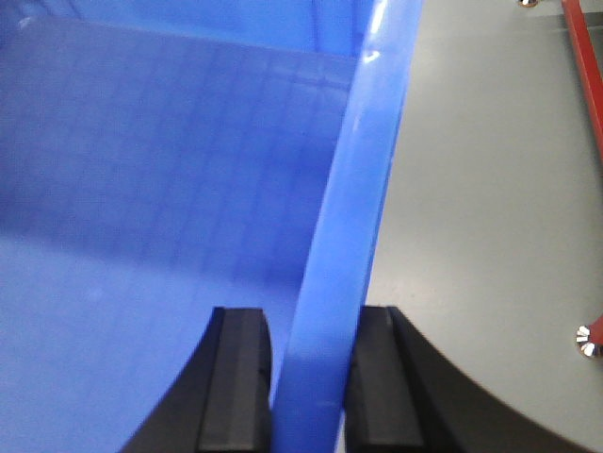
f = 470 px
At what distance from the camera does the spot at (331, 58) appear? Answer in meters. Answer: Roughly 0.316 m from the viewpoint.
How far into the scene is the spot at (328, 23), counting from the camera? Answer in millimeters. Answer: Somewhere near 292 mm.
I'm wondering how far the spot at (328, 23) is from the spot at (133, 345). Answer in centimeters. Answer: About 22.6 cm, straight-line.
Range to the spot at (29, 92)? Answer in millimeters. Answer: It's 347 mm away.
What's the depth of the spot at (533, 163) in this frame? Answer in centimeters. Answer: About 136.4 cm from the camera.
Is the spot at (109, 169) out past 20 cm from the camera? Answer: yep
